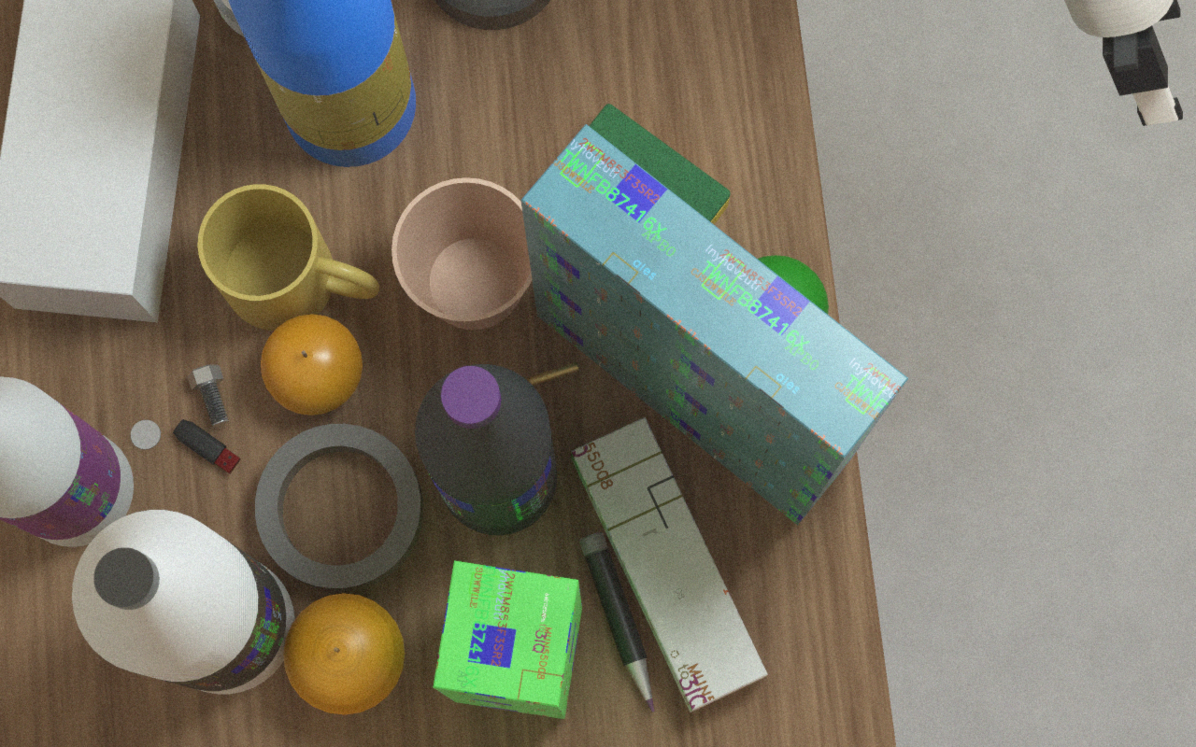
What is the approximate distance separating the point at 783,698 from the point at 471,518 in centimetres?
23.2

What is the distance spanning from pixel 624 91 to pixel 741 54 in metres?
0.082

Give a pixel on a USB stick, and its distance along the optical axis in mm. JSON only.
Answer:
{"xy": [206, 445], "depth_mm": 1460}

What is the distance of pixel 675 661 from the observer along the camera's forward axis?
140.5 centimetres

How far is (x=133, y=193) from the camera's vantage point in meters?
1.415

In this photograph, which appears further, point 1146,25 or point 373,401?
point 373,401

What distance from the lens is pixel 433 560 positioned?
4.775ft

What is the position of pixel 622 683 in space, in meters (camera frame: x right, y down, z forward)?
(0.016, 0.195, 1.441)

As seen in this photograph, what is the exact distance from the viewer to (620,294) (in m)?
1.223

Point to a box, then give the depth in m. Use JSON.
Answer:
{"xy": [668, 565], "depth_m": 1.416}

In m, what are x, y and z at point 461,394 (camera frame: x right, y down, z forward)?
(-0.070, 0.011, 1.169)

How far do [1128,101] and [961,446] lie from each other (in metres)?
0.385

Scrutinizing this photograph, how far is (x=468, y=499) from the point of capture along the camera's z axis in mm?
1290

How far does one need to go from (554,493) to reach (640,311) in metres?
0.267

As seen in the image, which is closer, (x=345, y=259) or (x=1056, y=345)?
(x=345, y=259)

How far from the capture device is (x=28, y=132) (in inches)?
56.01

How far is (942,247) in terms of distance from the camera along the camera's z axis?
7.283 ft

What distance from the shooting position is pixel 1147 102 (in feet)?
4.355
